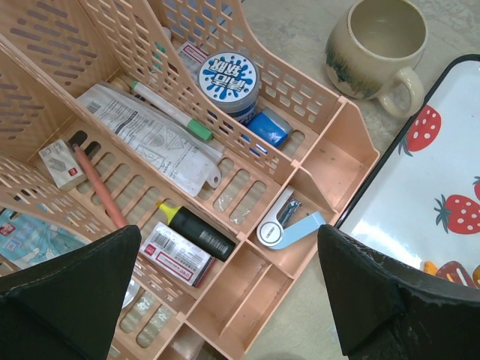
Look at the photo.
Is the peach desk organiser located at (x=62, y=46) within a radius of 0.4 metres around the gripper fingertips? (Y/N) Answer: Y
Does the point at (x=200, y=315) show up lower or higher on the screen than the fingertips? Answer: lower
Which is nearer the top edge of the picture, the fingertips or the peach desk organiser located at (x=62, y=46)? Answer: the peach desk organiser located at (x=62, y=46)
